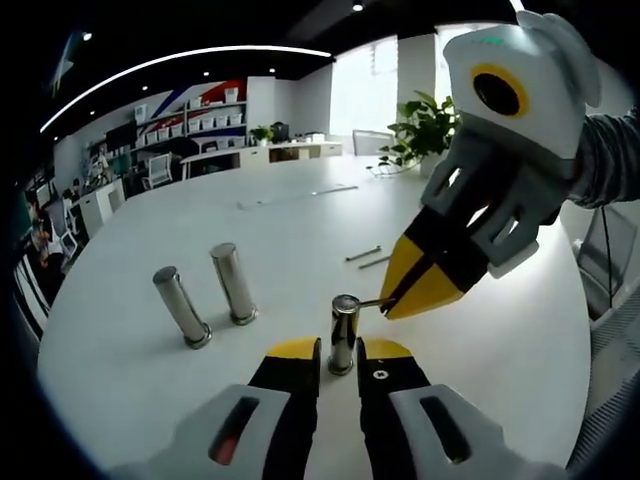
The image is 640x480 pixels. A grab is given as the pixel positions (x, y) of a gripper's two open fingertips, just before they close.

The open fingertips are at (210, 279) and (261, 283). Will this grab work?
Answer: Yes

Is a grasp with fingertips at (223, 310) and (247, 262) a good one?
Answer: Yes

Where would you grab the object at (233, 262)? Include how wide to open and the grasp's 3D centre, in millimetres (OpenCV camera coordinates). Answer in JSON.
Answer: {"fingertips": [[207, 292], [258, 276]], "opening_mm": 42, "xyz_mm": [-76, 30, 144]}

